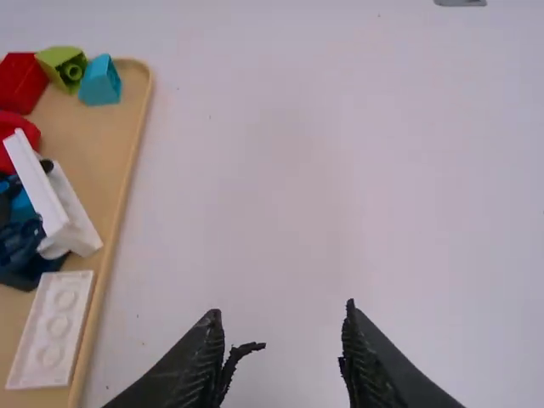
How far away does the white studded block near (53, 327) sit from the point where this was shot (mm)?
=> 196 millimeters
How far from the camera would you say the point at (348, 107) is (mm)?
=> 313 millimeters
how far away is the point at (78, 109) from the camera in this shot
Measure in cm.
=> 30.7 centimeters
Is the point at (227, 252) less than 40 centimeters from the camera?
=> yes
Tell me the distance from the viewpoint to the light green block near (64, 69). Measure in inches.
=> 11.8 inches
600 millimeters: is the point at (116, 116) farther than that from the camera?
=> no
